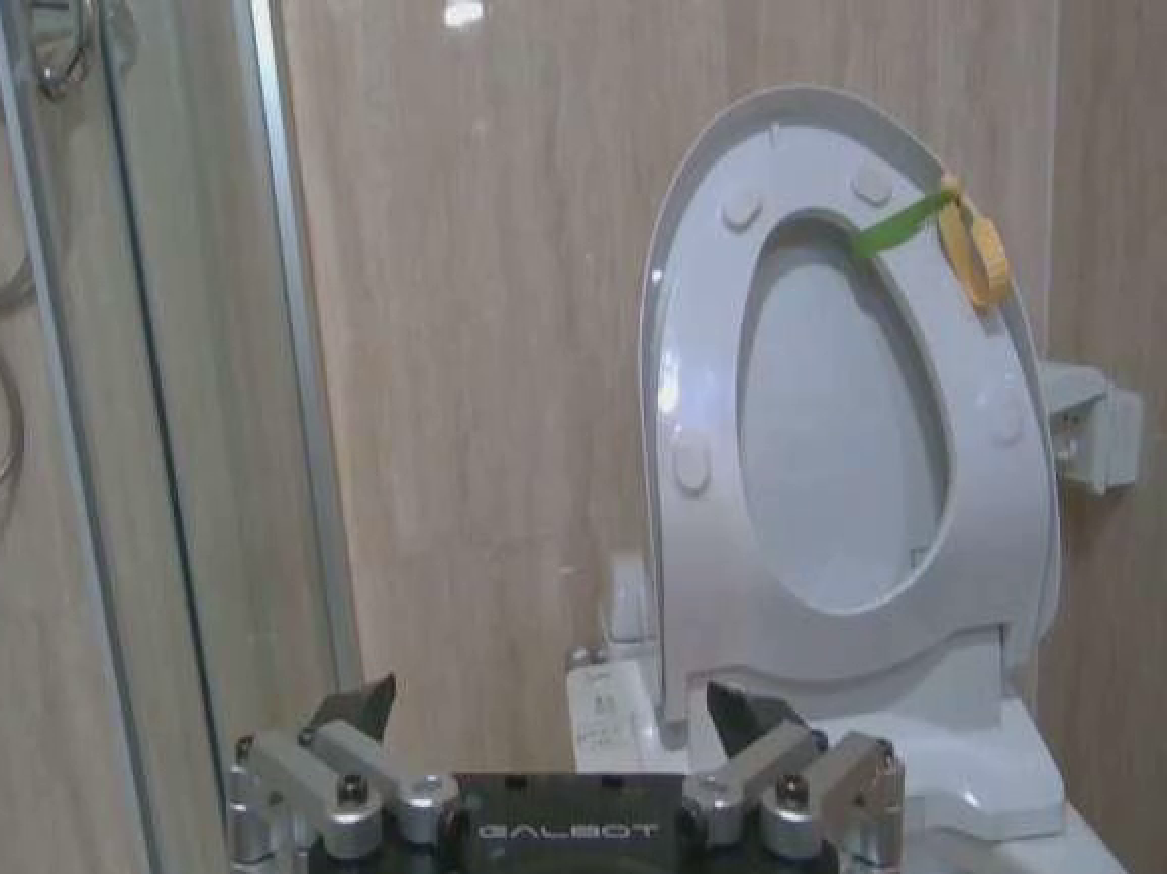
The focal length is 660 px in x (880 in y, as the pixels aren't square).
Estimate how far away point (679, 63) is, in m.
0.91
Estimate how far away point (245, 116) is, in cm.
87.3
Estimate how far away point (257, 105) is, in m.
0.88
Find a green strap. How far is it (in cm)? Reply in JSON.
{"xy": [905, 223], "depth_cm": 63.8}
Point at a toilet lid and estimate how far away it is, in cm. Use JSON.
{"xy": [855, 519], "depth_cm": 69.3}
